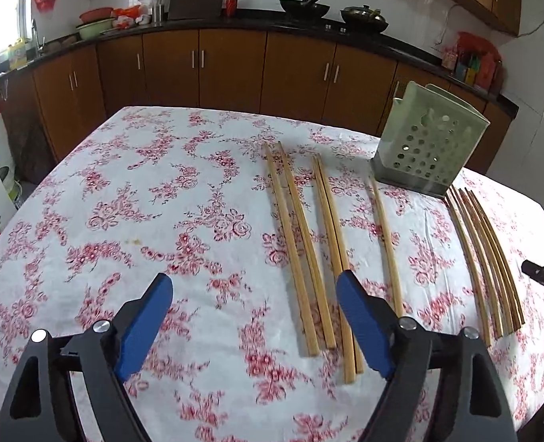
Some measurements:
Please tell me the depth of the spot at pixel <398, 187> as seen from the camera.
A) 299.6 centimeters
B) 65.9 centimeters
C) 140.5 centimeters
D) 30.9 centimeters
D) 30.9 centimeters
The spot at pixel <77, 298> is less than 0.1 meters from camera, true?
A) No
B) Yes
A) No
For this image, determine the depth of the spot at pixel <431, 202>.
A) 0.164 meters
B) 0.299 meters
B) 0.299 meters
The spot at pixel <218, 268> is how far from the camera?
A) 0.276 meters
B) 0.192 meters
B) 0.192 meters
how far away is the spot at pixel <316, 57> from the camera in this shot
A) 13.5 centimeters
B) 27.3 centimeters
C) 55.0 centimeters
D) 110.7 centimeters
D) 110.7 centimeters
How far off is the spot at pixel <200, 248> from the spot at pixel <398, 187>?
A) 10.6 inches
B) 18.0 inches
A) 10.6 inches
